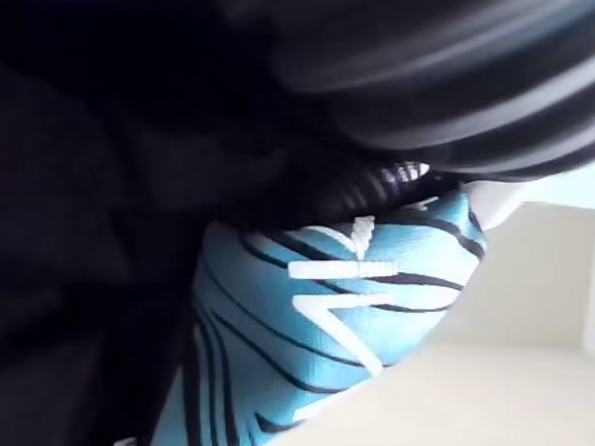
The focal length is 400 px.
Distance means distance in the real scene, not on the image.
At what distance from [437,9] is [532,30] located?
0.011 m

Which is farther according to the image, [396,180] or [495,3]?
[396,180]

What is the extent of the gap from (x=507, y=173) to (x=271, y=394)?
48mm

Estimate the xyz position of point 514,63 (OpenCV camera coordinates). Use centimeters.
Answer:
(2.4, -1.8, 4.8)

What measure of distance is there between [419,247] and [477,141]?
16mm

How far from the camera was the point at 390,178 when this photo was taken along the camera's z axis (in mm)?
64

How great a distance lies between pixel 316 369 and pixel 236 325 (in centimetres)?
1.4

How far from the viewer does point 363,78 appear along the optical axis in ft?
0.172

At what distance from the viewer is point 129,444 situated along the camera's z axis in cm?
7.6

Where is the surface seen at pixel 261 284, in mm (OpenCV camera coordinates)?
(-6, 10, 60)

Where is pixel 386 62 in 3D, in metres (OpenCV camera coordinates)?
(0.010, -0.019, 0.050)

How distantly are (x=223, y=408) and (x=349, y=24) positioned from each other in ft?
0.188

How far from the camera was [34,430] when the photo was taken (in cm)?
7.5

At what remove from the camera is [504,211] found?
69 mm

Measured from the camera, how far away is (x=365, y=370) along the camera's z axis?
0.198 feet

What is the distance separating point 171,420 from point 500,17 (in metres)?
0.073

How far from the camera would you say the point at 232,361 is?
0.202 feet

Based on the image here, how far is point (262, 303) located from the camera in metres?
0.060

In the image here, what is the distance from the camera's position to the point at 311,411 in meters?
0.061
